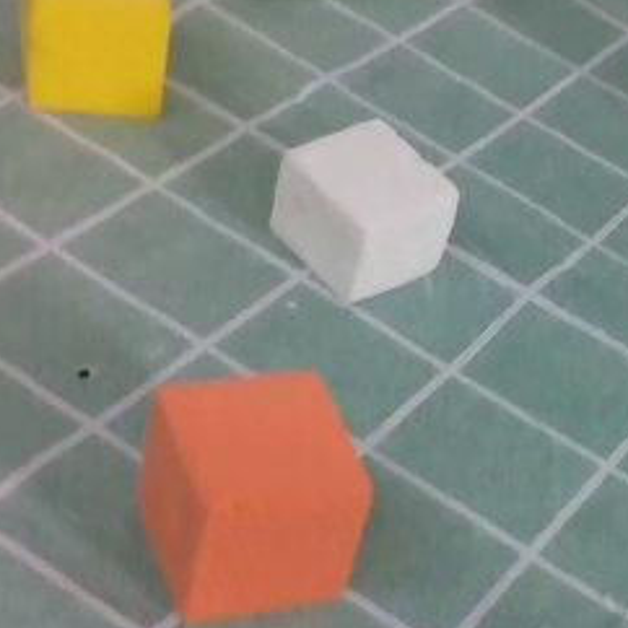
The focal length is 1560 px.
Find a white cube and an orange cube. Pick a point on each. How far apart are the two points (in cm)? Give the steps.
White cube: pixel (367, 214), depth ~ 40.7 cm
Orange cube: pixel (255, 489), depth ~ 31.9 cm
Difference across the image ~ 7.4 cm
Depth difference = 40.7 - 31.9 = 8.8 cm
Distance = sqrt(difference across the image**2 + depth difference**2) = sqrt(7.4**2 + 8.8**2) = 11.5 cm
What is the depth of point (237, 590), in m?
0.34
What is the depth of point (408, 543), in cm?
36.9
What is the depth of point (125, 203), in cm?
41.7
